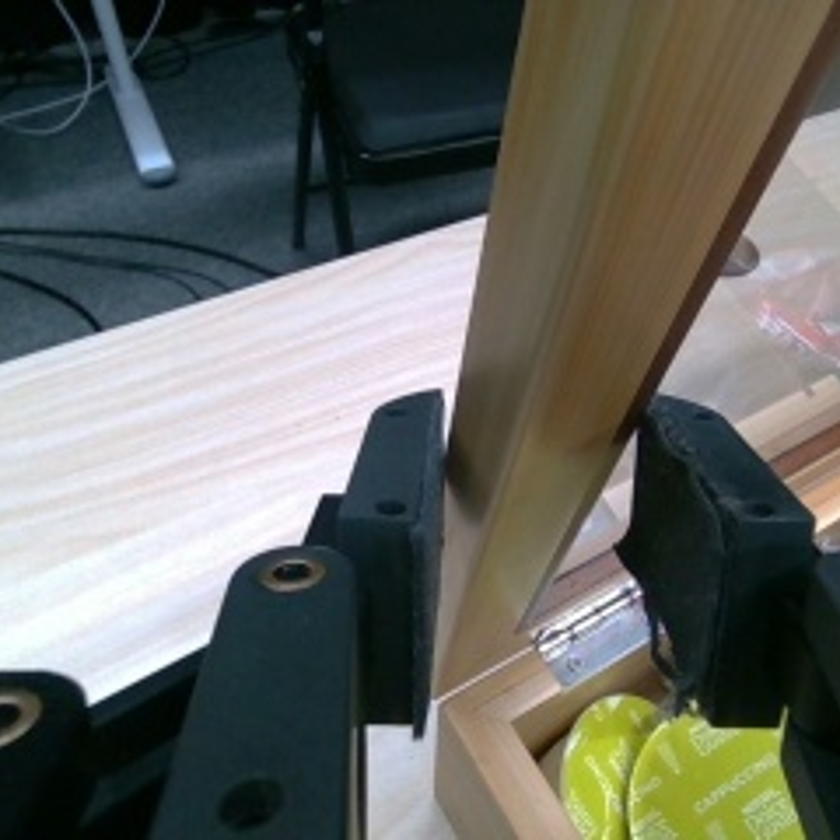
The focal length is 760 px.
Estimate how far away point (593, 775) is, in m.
0.187
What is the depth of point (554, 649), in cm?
18.5
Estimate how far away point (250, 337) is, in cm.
35.7
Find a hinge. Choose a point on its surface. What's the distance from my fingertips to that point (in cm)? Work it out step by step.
Where the fingertips would meet: at (544, 470), depth ~ 11.4 cm
Hinge: at (600, 631), depth ~ 18.9 cm
Ahead = object depth - fingertip depth = 18.9 - 11.4 = 7.5 cm
Right of the fingertips ~ 2.0 cm
Down from the fingertips ~ 4.5 cm
Straight-line distance = sqrt(ahead**2 + right**2 + down**2) = sqrt(7.5**2 + 2.0**2 + 4.5**2) = 9.0 cm
